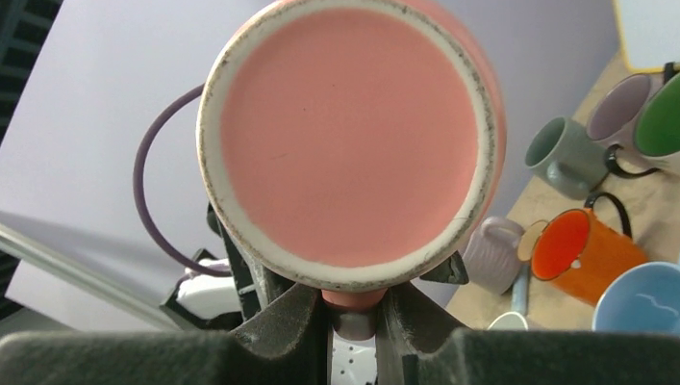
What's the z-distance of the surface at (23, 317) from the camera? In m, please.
3.413 meters or so.
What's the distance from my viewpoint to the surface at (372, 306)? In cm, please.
Roughly 10.6 centimeters from the viewpoint.
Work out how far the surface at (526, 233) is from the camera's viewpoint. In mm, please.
Somewhere near 579 millimeters.
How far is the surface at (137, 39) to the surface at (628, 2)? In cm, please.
It's about 80.6 centimeters.
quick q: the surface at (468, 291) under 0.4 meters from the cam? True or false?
False.
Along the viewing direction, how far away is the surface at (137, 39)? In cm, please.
Roughly 79.8 centimeters from the viewpoint.
